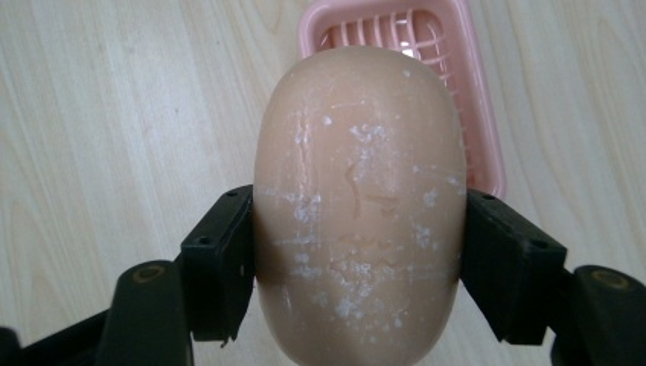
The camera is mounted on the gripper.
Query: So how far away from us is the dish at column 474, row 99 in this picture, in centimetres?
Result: 16 centimetres
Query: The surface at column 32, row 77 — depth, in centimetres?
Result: 19 centimetres
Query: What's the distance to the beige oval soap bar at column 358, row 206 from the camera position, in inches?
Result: 3 inches
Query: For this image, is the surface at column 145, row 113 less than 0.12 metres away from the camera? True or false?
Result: false
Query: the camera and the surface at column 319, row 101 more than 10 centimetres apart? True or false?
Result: false
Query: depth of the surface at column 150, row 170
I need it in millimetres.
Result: 189 millimetres
